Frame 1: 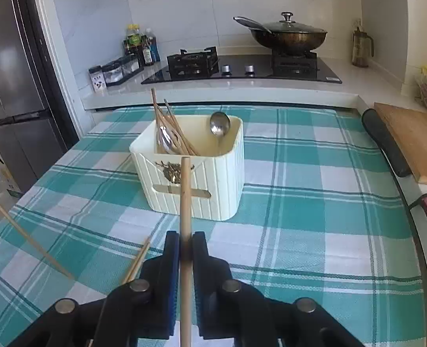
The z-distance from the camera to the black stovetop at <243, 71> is 85.2 cm.
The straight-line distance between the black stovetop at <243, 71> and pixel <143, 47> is 62.1 cm.
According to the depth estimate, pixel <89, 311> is 6.0 cm from the camera.
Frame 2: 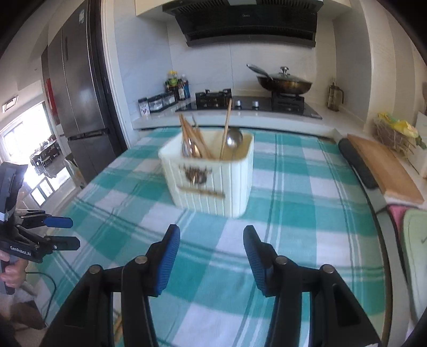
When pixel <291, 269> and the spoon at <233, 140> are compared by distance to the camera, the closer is pixel <291, 269>.
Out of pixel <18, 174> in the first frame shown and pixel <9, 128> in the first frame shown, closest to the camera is pixel <9, 128> in the first frame shown.
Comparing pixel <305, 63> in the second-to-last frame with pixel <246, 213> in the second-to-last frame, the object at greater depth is pixel <305, 63> in the second-to-last frame.
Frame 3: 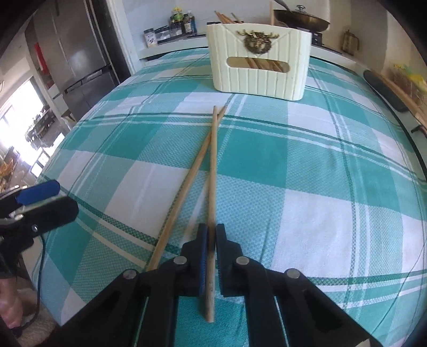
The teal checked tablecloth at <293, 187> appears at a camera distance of 14.0 cm.
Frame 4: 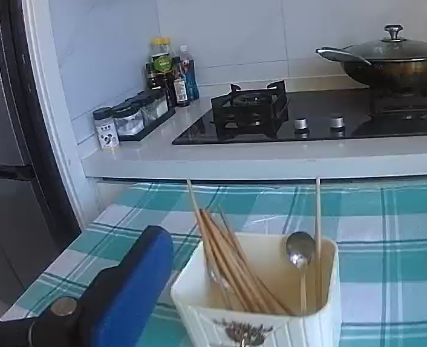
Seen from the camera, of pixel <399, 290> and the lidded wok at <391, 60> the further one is the lidded wok at <391, 60>.
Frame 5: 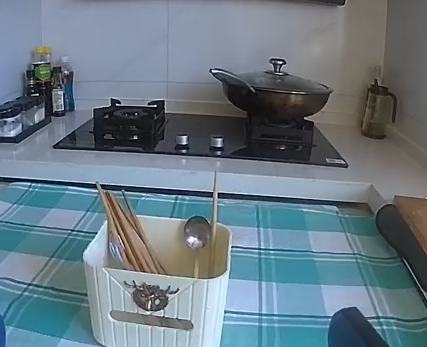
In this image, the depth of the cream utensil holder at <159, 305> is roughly 40.3 cm.
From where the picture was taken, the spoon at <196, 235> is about 49.6 cm away.
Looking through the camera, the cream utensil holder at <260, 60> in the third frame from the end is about 18.1 cm away.
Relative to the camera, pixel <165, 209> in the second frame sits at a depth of 34.8 cm.
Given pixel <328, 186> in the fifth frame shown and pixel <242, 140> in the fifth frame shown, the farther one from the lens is pixel <242, 140> in the fifth frame shown.
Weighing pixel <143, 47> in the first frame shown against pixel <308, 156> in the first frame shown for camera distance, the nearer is pixel <308, 156> in the first frame shown.
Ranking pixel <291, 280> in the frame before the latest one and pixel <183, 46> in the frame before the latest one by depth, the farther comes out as pixel <183, 46> in the frame before the latest one.
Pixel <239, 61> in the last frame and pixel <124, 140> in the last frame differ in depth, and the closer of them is pixel <124, 140> in the last frame.
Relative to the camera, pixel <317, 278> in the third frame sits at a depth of 9.2 cm.
